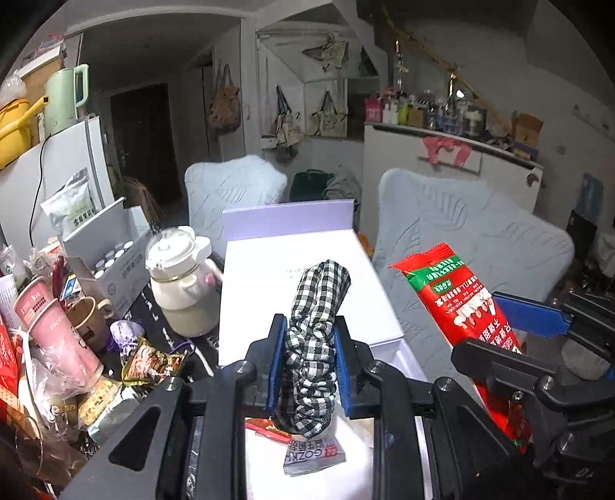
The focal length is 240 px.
Operator: Estimate the camera's range to the black-and-white gingham fabric scrunchie at pixel (314,342).
(A) 53 millimeters
(B) 99 millimeters
Robot: B
Operator: How far from the camera would you say the small silver foil sachet at pixel (313,456) is?
(A) 179 millimeters
(B) 580 millimeters
(C) 322 millimeters
(D) 1045 millimeters
Robot: A
Operator: How far back from the lens is the smooth pale lilac rectangular box at pixel (293,269)?
(A) 742 millimeters
(B) 344 millimeters
Robot: B
Operator: Does point (205,135) lie beyond 1000 millimeters of the camera?
(A) Yes
(B) No
Robot: A
Operator: Estimate depth: point (379,334).
(A) 126 millimeters
(B) 567 millimeters
(C) 267 millimeters
Robot: C
Operator: Which sits in front relative to the camera, point (463,339) or point (326,165)?
(A) point (326,165)
(B) point (463,339)
Robot: B
